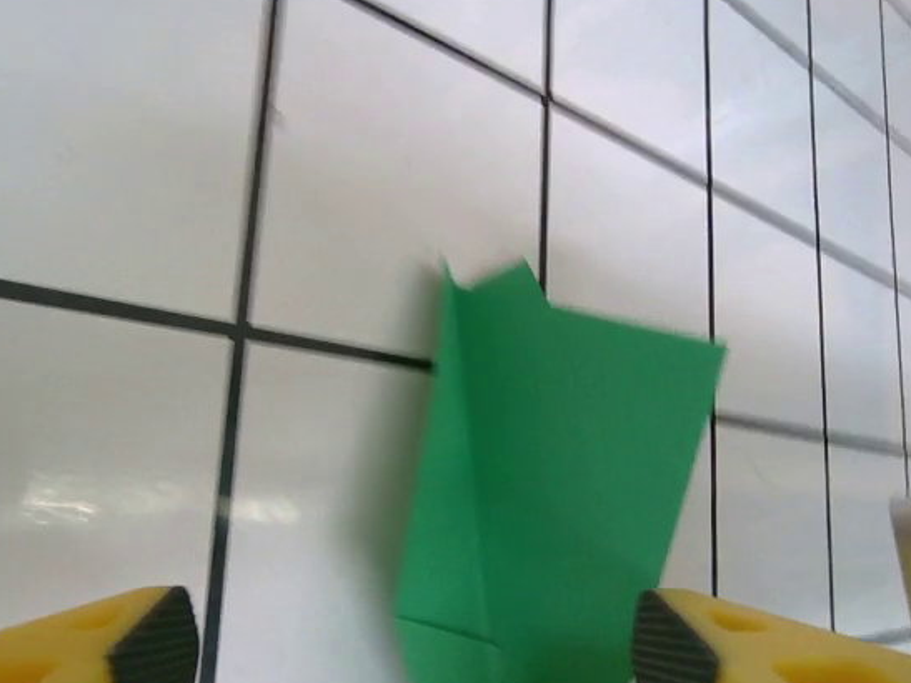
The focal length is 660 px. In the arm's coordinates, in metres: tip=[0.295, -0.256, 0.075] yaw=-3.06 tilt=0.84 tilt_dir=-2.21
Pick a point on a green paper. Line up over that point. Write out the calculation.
Green paper: at (568, 417)
Spot straight below the gripper: (229, 561)
Gap right in the picture ~ 0.081 m
Gap up in the picture ~ 0.035 m
Picture right, in the arm's axes = (cos(yaw), sin(yaw)) = (cos(-3.06), sin(-3.06)) = (-0.997, -0.082)
Picture up, in the arm's axes = (-sin(yaw), cos(yaw)) = (0.082, -0.997)
Move = gap right * picture right + gap up * picture up = 0.081 * (-0.997, -0.082) + 0.035 * (0.082, -0.997) = (-0.078, -0.042) m
New position = tip + move = (0.295, -0.256) + (-0.078, -0.042) = (0.217, -0.298) m
Length of the move = sqrt((-0.078)**2 + (-0.042)**2) = 0.089 m
Lined up already (within 0.02 m)? 0.089 >= 0.02, so no
